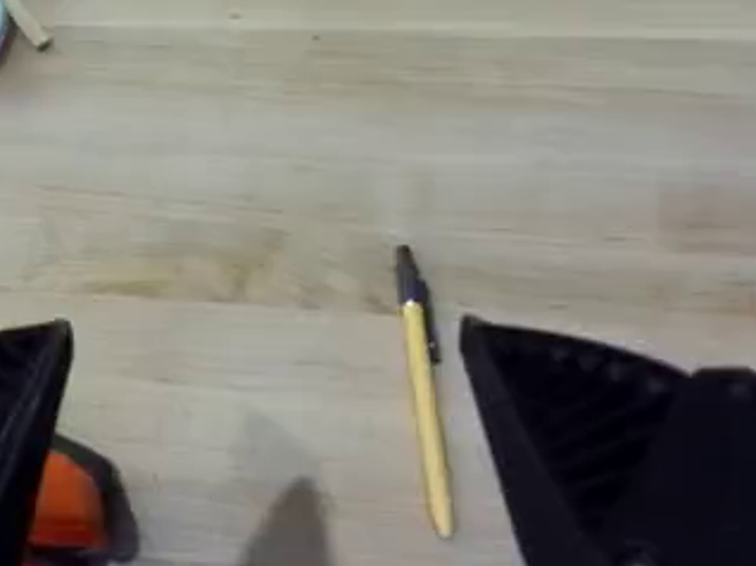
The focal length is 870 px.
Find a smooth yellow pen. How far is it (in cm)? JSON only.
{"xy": [421, 348], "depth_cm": 42.7}
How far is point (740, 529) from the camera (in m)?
0.11
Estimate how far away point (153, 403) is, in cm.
44.1
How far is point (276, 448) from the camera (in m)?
0.42
